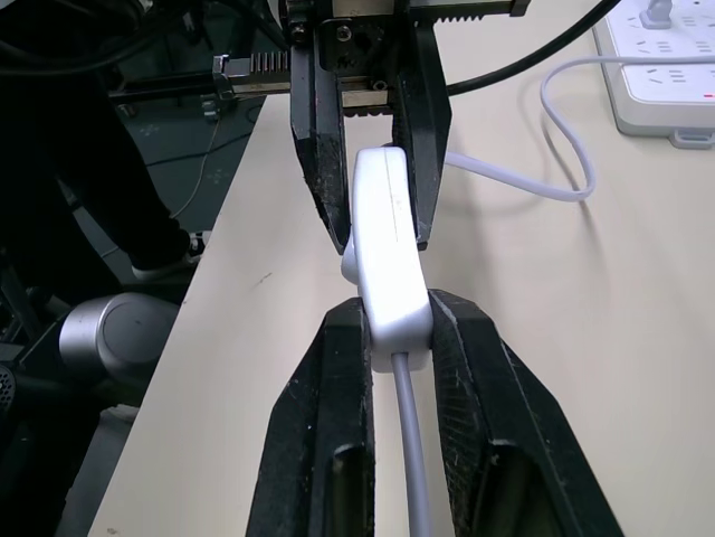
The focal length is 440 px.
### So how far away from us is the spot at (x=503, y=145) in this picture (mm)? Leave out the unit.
303

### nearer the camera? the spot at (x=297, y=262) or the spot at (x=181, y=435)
spot at (x=181, y=435)

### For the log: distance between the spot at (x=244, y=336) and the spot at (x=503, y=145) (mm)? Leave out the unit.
212

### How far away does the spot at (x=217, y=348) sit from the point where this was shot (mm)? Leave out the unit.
232

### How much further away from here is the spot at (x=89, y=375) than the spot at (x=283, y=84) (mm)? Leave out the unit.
175

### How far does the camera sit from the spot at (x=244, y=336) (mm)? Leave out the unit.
234

